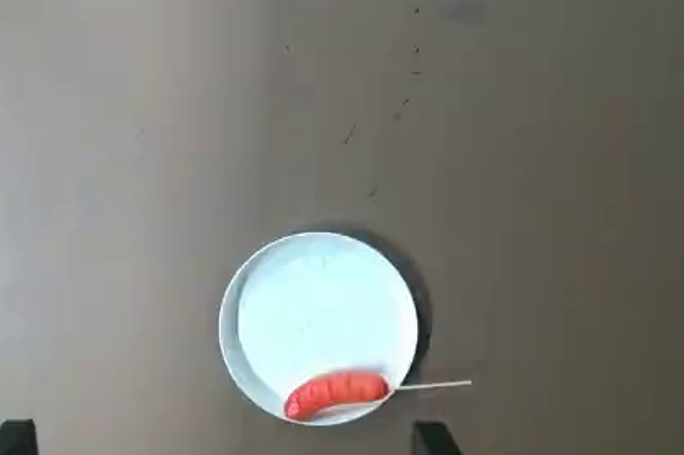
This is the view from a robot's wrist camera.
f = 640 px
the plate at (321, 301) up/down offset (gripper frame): down: 0.09m
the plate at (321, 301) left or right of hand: right
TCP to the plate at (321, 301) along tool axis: 0.44m
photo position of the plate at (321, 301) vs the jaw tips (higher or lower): higher
